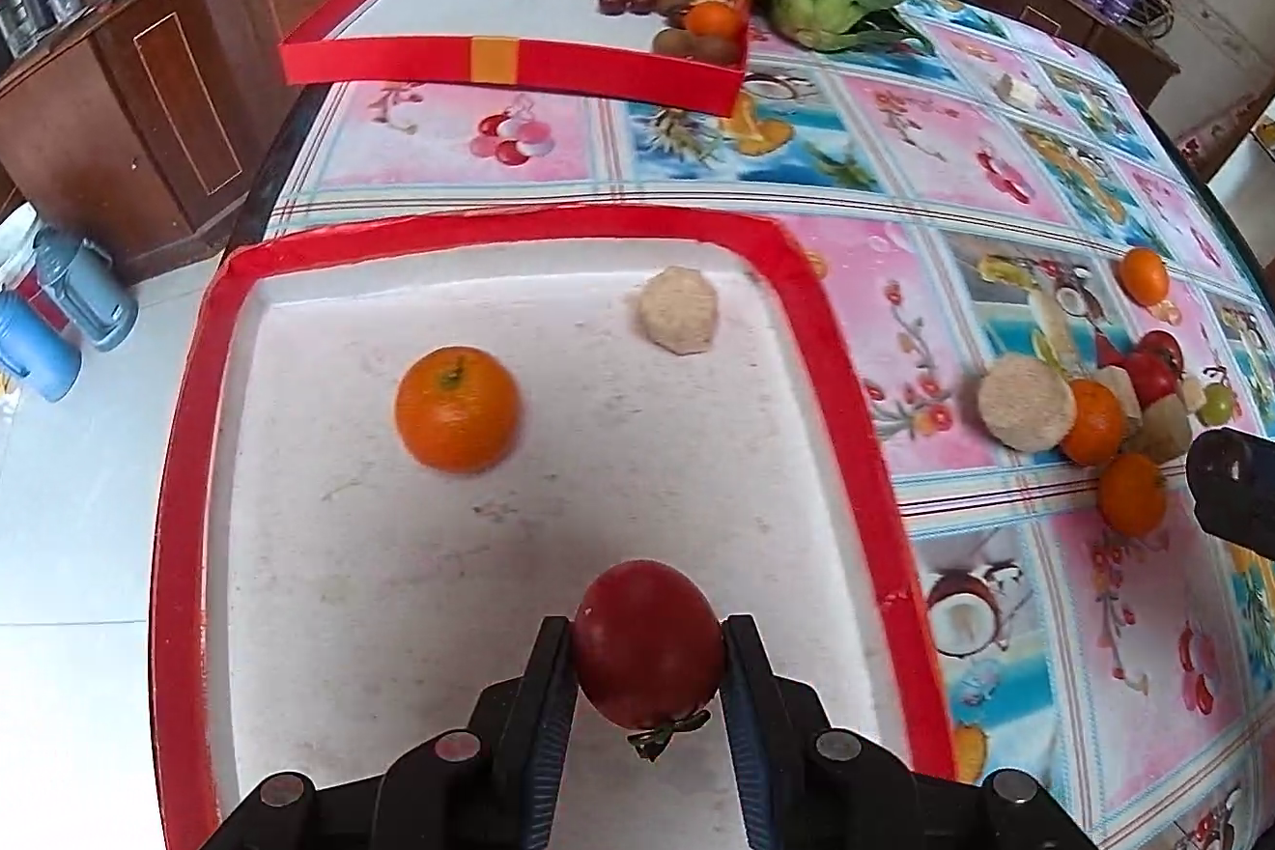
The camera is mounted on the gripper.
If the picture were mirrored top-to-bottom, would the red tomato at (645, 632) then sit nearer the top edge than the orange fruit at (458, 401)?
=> Yes.
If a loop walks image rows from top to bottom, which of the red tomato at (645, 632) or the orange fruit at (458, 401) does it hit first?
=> The orange fruit.
